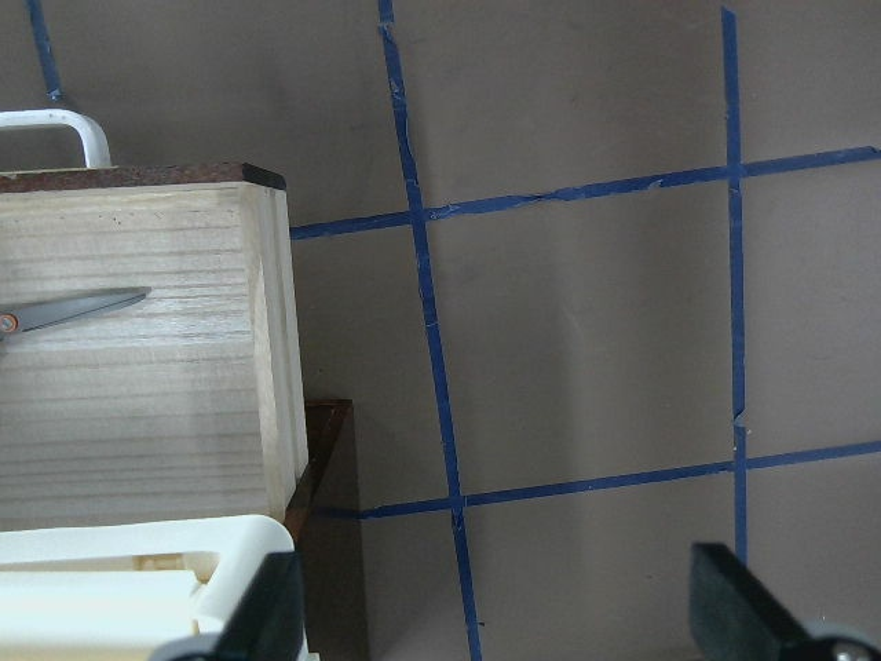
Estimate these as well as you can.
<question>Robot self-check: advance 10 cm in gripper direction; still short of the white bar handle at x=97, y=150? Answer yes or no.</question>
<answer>Yes</answer>
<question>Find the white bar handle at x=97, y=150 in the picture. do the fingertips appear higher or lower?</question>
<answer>Lower</answer>
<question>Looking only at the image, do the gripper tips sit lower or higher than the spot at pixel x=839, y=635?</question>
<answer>Higher</answer>
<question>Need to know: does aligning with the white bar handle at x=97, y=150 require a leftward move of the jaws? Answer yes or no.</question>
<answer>Yes</answer>
